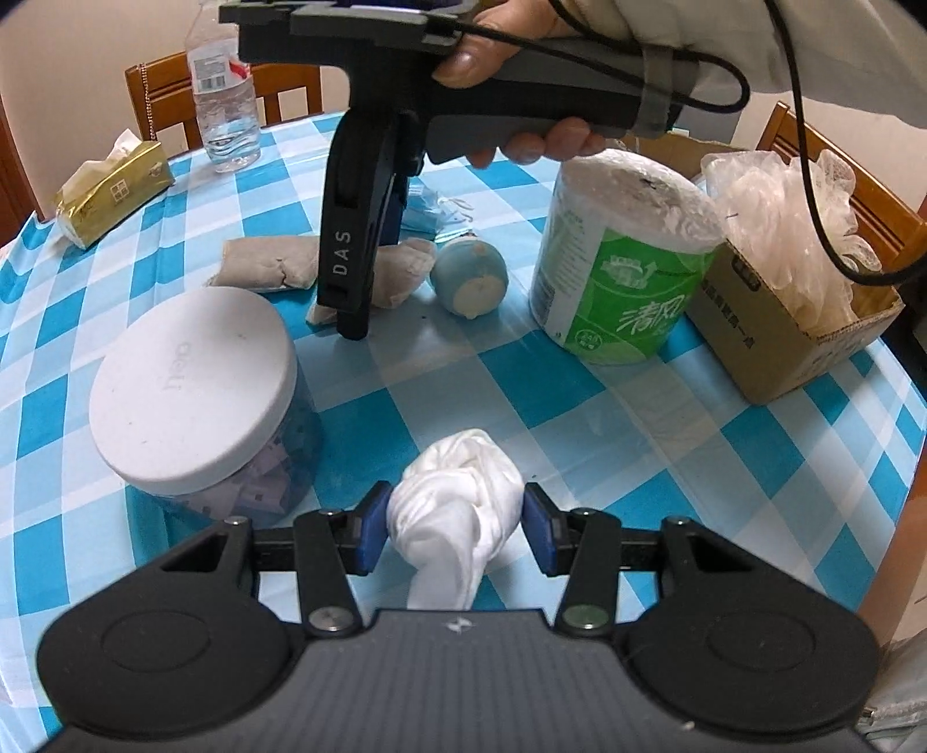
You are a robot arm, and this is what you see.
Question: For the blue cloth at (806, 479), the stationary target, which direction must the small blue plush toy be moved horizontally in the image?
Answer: right

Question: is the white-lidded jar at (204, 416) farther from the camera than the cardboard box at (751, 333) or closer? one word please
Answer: closer

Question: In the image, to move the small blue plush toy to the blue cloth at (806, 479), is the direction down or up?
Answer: down

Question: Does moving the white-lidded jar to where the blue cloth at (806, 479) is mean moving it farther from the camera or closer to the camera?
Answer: farther

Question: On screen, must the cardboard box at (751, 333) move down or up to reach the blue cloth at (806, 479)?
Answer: down

